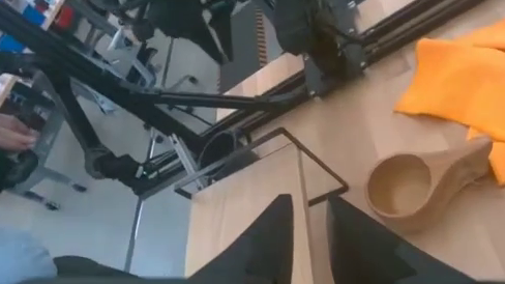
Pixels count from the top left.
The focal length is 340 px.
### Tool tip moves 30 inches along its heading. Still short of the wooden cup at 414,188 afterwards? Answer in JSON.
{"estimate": false}

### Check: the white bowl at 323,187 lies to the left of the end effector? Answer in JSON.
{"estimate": null}

